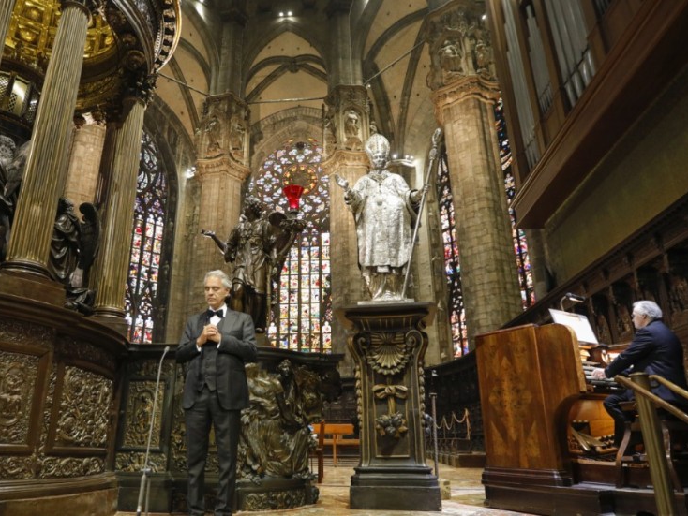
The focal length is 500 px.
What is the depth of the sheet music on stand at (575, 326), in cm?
391.8
